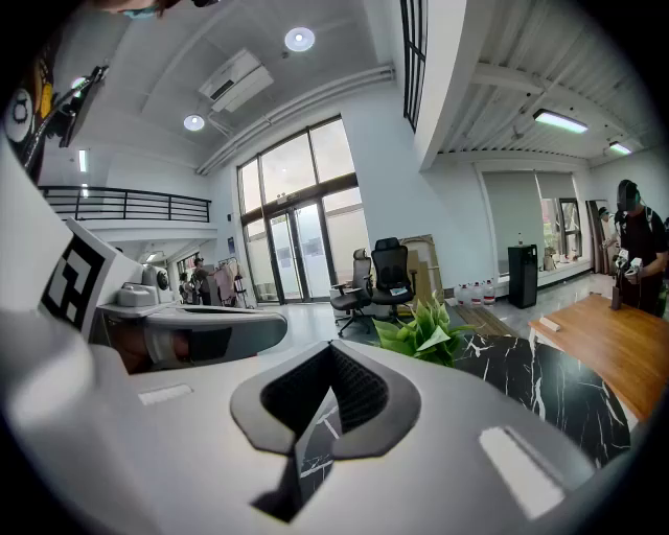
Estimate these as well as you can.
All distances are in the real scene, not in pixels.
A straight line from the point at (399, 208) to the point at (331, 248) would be 164 cm long.
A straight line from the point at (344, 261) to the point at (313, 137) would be 315 cm long.
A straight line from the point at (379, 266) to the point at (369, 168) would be 198 cm long.
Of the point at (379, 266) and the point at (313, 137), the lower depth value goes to the point at (379, 266).
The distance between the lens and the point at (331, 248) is 351 cm.
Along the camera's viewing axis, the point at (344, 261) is 345 cm out.
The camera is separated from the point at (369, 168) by 276 cm.
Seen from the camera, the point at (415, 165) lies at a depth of 246 cm.
